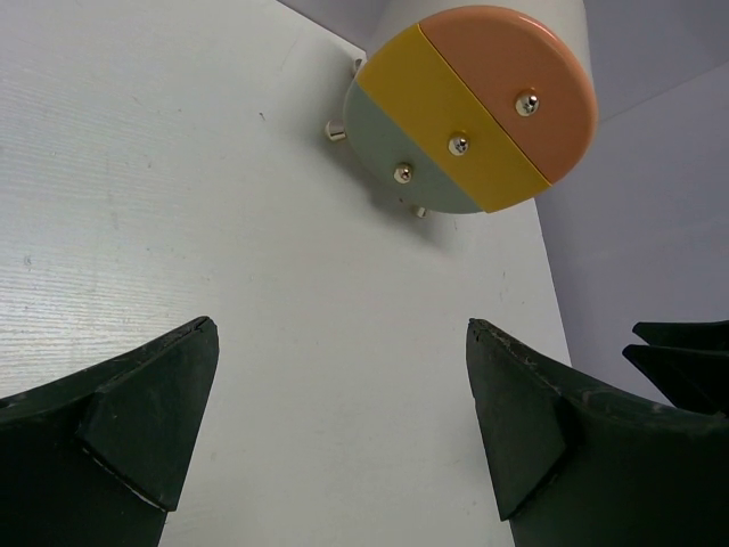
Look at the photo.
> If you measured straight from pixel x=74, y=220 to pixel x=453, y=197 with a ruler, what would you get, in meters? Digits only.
0.370
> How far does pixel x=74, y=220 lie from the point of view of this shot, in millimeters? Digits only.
321
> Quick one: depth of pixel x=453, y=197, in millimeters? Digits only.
508
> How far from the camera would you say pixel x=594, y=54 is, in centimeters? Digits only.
66.1
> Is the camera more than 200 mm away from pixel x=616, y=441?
no
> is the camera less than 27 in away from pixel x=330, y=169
yes
